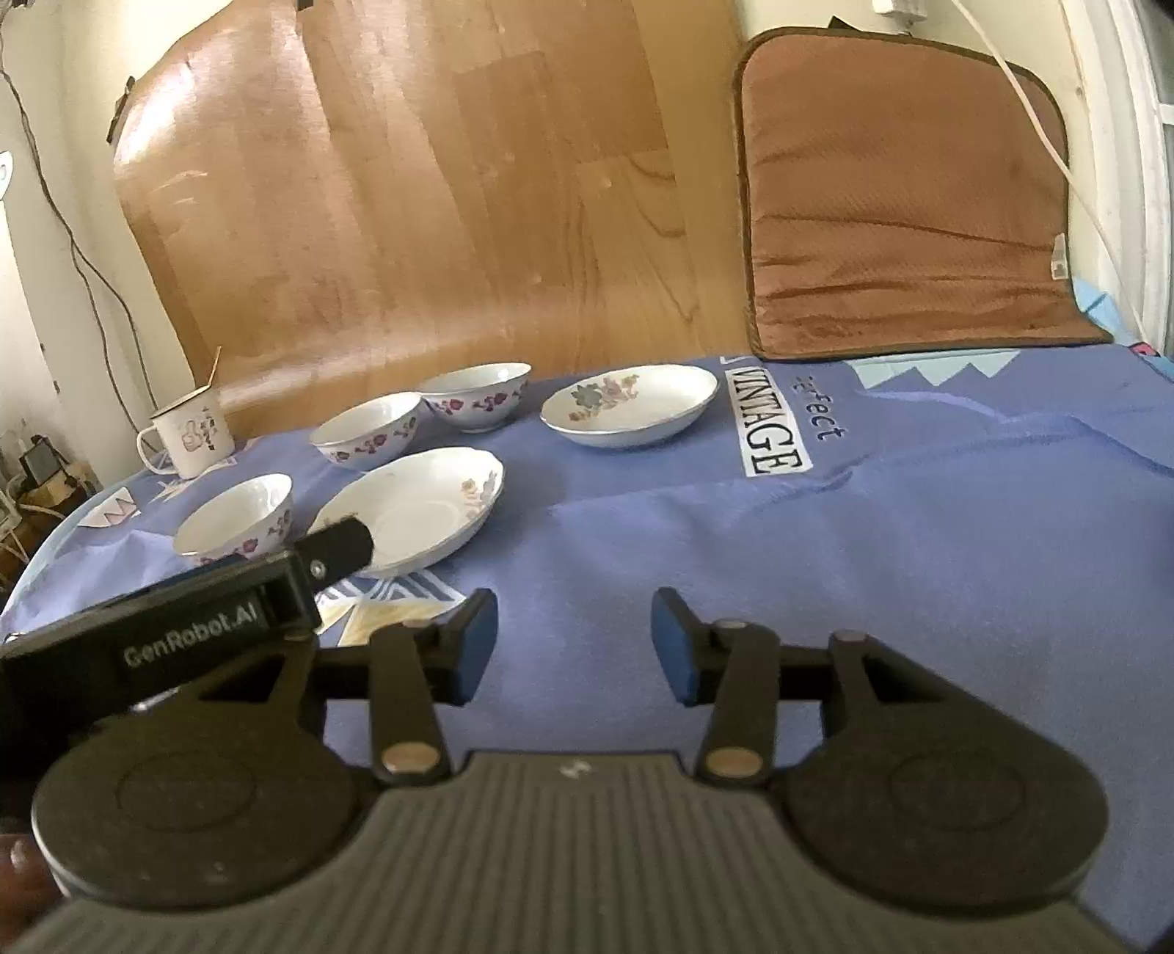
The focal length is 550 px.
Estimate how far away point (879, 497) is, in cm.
22.1
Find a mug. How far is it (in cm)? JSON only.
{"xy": [193, 432], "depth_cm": 50.9}
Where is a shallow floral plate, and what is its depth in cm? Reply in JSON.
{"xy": [633, 405], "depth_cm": 38.5}
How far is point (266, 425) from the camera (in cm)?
60.4
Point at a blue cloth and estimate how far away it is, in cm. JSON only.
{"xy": [984, 514], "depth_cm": 18.9}
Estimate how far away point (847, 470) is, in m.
0.243
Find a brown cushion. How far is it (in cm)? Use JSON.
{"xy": [907, 200], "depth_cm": 38.5}
